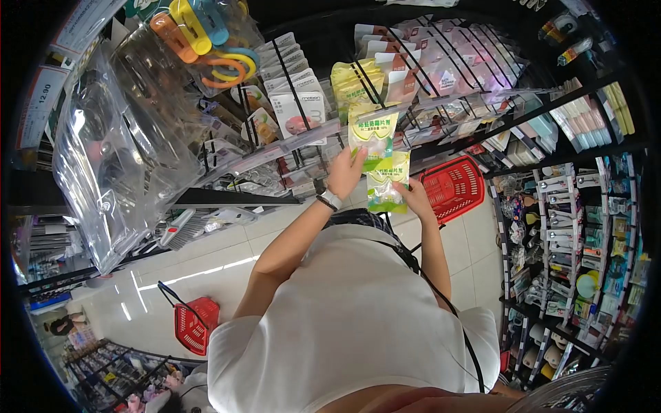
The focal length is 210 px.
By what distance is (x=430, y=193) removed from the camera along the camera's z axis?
4.844 feet

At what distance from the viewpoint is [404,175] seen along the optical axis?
0.505 metres

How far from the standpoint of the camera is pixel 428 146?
1312 mm

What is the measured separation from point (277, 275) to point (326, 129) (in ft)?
0.880

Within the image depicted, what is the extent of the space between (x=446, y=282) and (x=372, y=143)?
356 mm

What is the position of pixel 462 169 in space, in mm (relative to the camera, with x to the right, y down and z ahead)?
(909, -250, 1284)

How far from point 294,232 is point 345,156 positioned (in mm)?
176

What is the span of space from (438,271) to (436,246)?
58 mm

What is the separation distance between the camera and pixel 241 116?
18.78 inches

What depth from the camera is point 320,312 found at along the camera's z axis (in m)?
0.217

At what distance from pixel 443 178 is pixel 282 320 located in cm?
162.9

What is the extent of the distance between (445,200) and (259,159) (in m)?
1.490

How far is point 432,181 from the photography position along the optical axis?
1.495 metres

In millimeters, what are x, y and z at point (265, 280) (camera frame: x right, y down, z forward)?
(-120, 134, 344)

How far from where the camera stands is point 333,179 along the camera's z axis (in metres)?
0.417

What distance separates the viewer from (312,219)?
409 mm

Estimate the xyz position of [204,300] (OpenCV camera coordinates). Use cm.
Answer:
(-115.1, 85.6, 149.3)

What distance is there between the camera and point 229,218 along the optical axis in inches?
34.94
